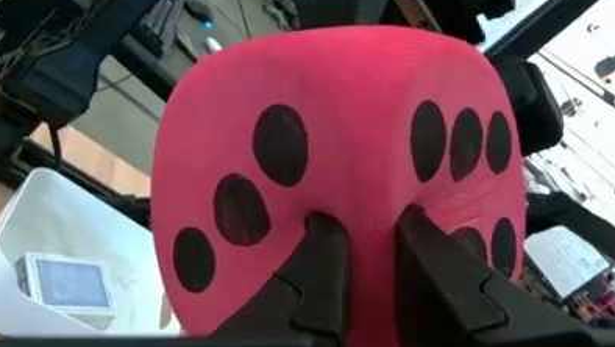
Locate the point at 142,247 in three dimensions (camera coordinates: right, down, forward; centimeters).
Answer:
(-18.8, 8.4, 58.9)

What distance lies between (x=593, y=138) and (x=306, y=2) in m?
3.876

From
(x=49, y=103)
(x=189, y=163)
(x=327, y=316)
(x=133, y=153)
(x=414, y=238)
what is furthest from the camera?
(x=133, y=153)

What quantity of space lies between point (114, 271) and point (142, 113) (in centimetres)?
254.1

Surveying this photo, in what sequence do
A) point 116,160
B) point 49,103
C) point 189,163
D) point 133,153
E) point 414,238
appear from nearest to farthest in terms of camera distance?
point 414,238
point 189,163
point 49,103
point 116,160
point 133,153

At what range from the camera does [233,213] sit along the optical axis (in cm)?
12.0

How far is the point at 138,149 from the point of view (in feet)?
8.775

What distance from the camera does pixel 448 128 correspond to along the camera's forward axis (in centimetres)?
11.7

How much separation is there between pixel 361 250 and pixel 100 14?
1.600ft

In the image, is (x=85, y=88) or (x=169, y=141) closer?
(x=169, y=141)

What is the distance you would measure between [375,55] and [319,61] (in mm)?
12

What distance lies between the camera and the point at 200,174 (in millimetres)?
125

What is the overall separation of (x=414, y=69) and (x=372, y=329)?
0.175 feet

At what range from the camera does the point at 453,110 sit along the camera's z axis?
0.117m

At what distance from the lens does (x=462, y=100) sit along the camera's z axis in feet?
0.390

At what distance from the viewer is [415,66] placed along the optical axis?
106 millimetres

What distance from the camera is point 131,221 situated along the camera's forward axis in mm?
578

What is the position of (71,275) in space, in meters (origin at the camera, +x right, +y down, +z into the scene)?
(-0.235, 0.101, 0.515)

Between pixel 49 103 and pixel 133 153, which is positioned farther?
pixel 133 153

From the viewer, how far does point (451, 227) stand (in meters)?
0.120

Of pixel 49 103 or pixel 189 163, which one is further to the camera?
pixel 49 103

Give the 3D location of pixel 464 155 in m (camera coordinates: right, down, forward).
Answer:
(0.038, -0.004, 0.122)

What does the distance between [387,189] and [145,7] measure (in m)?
0.478
